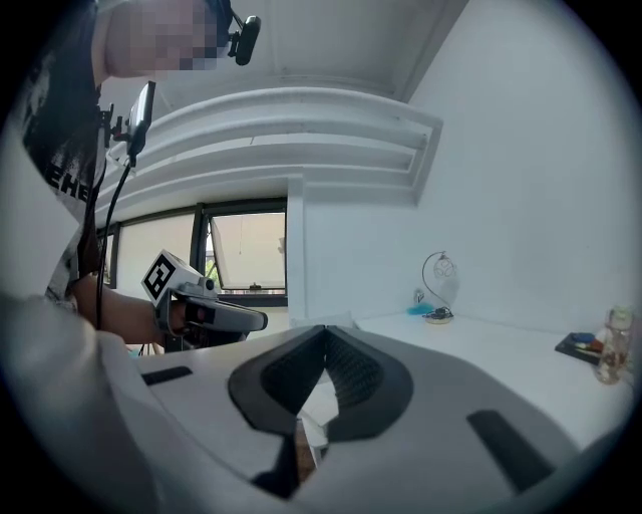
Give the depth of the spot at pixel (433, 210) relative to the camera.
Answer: ~91.6 cm
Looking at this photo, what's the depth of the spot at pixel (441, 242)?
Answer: ~86.8 cm
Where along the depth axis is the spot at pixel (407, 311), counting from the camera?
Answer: ~96.0 cm
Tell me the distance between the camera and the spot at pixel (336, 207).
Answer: ~105.4 cm
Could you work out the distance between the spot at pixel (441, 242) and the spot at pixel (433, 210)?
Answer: ~23.8 cm
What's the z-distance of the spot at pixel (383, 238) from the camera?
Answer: ~105.1 cm
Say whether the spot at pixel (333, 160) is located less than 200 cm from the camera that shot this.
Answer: yes
